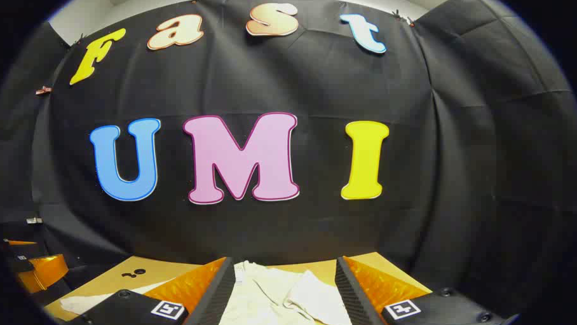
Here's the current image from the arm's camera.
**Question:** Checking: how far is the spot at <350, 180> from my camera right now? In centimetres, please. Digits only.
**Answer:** 68.3

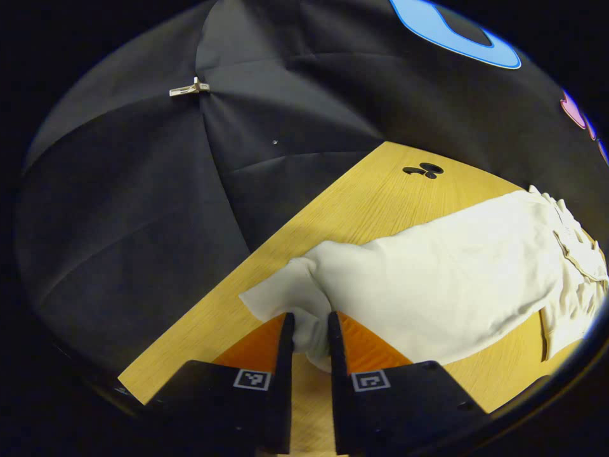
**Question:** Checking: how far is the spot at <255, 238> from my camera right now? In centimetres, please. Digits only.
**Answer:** 58.8

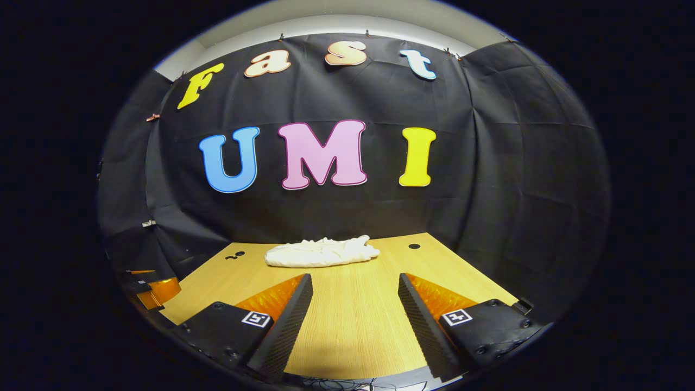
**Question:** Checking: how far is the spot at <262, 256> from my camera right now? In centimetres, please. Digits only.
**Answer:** 70.2

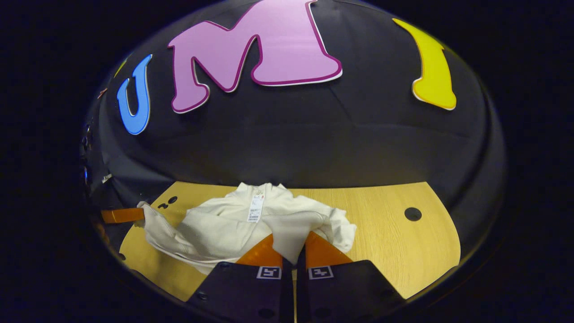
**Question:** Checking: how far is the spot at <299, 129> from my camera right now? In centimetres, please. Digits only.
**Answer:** 28.6

